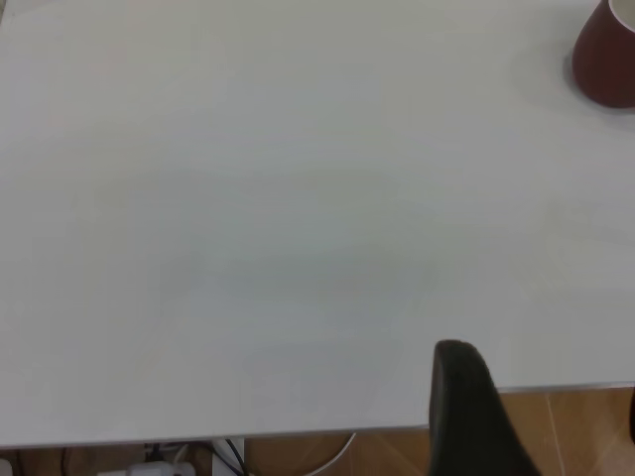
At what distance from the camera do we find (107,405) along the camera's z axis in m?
0.449

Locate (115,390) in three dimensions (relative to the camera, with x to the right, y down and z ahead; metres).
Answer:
(-0.154, 0.107, 0.452)

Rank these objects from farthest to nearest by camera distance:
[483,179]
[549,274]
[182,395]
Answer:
[483,179] → [549,274] → [182,395]

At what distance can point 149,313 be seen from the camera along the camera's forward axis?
0.476 metres

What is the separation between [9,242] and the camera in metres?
0.506

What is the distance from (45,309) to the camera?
48.0cm

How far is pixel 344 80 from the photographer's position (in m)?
0.567

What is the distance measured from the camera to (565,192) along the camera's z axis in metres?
0.512

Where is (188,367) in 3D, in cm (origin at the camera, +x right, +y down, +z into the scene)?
(-10.2, 9.2, 45.8)

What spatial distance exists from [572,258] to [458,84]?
19.0 cm

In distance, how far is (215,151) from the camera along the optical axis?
53.8 cm

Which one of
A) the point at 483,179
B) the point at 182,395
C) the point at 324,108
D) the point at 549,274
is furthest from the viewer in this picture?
the point at 324,108

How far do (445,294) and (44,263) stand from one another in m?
0.324

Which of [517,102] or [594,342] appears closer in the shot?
[594,342]

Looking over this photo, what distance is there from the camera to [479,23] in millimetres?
592

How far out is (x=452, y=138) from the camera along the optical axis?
53.8 cm

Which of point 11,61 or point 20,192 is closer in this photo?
point 20,192

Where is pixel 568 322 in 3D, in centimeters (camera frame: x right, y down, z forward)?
(18.4, 5.9, 46.3)

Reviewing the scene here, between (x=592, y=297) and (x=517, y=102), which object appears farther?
(x=517, y=102)

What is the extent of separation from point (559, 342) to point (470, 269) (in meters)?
0.084

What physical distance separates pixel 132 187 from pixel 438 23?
1.078ft

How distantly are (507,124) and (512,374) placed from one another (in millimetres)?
225

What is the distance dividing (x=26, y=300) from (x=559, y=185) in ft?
1.454
